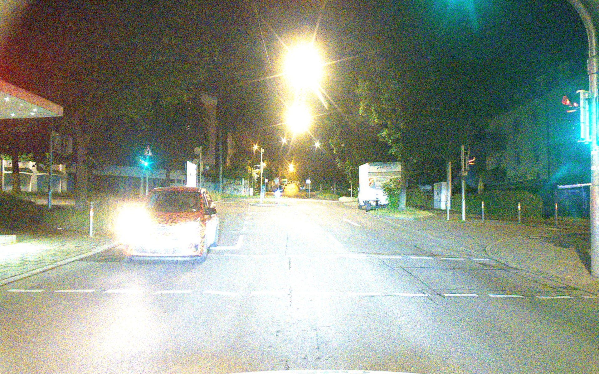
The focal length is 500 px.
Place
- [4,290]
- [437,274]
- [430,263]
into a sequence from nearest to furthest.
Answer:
[4,290], [437,274], [430,263]

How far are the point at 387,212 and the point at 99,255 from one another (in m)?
18.6

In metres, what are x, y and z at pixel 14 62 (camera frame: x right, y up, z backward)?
(-10.01, 3.99, -17.36)

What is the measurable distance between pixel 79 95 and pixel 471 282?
15.7m

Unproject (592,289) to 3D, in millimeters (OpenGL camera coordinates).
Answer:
(4466, -1561, -7811)

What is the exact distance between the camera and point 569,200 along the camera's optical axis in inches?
1354

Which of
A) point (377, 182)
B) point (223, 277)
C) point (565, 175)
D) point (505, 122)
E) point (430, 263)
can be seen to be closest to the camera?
point (223, 277)

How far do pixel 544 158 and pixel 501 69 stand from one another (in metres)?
12.8

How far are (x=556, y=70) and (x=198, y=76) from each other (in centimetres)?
2785

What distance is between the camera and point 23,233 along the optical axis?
14247 mm

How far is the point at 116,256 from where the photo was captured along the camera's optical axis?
1132cm

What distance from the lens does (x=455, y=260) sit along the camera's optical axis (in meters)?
10.9

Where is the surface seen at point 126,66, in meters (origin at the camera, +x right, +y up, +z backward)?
(-5.99, 3.78, -16.97)

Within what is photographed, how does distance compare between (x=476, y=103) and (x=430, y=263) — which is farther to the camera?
(x=476, y=103)

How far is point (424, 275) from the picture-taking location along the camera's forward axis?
901 cm

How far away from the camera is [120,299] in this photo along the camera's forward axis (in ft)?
22.5

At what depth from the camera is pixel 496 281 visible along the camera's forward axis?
28.0ft

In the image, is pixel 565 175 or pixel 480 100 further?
pixel 565 175

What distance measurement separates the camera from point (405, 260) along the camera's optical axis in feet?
35.6

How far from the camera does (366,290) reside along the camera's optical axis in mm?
7579

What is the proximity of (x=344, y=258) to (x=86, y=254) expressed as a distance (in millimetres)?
5647

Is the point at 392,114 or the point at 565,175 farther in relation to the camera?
the point at 565,175

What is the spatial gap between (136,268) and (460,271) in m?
6.08
